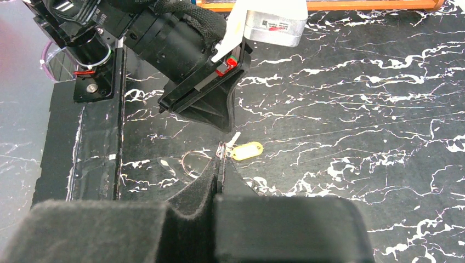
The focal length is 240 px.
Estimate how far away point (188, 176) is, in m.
0.356
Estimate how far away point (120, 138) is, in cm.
39.2
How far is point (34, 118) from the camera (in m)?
0.412
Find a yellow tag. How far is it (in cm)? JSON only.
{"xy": [247, 150], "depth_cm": 36.8}
